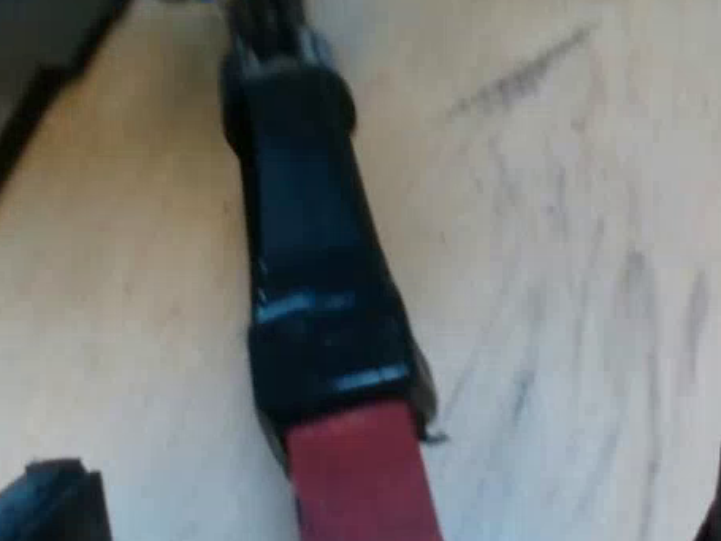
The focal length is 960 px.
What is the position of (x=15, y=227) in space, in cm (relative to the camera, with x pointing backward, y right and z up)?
(-32.7, -11.6, 1.4)

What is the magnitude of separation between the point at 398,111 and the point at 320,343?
207 mm

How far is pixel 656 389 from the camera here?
0.919ft

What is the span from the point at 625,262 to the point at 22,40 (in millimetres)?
205

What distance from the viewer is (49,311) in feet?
1.017

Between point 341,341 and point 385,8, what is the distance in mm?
246

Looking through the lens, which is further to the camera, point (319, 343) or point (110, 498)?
point (110, 498)

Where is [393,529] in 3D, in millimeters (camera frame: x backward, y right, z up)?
(-130, 5, -35)

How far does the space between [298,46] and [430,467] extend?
139mm

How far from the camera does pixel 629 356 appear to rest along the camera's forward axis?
286 millimetres

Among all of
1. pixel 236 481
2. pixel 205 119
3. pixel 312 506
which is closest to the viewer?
pixel 312 506

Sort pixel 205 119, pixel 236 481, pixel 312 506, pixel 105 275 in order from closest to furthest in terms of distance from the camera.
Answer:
1. pixel 312 506
2. pixel 236 481
3. pixel 105 275
4. pixel 205 119

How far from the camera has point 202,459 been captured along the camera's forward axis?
281mm

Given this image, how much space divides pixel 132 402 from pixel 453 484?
100mm

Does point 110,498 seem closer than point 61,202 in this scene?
Yes

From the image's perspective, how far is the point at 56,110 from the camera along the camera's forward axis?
0.349m

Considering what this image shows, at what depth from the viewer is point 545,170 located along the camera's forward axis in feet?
1.059

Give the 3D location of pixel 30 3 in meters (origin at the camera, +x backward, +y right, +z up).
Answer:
(-0.317, -0.106, 0.085)

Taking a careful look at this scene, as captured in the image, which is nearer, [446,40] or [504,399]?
[504,399]

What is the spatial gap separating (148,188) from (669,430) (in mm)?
187

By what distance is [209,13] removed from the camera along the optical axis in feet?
1.212

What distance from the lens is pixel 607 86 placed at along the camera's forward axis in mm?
338

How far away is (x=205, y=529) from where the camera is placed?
0.270 m
